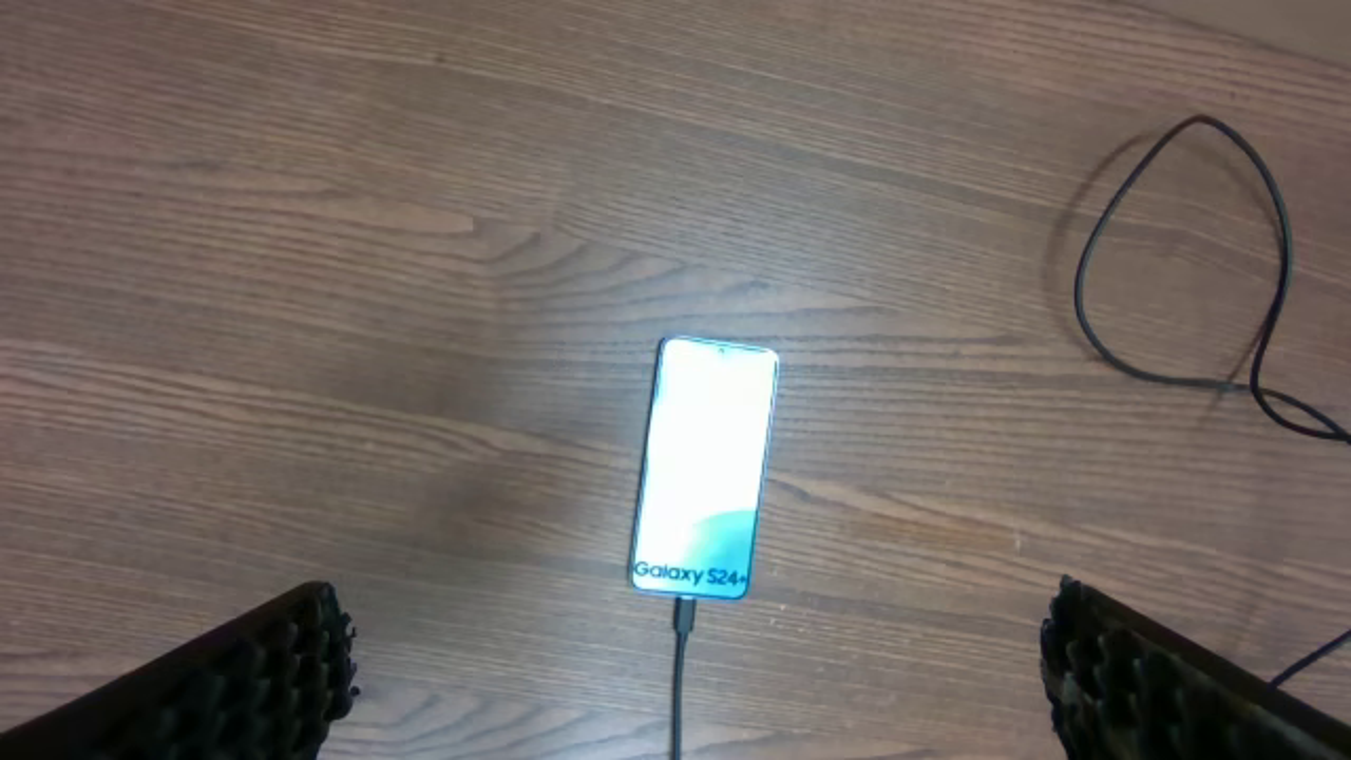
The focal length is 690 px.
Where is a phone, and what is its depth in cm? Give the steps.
Pixel: (706, 457)
Edges: (686, 596), (721, 343)
Span in the image = √((721 - 686)² + (596 - 343)²) = 255 px
Actual span ≈ 15.7 cm
Depth = focal length · actual span / span in the image = 690 · 15.7 / 255 = 42.5 cm
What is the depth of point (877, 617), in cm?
44.9
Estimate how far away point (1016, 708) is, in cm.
46.3
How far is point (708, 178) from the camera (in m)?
0.439
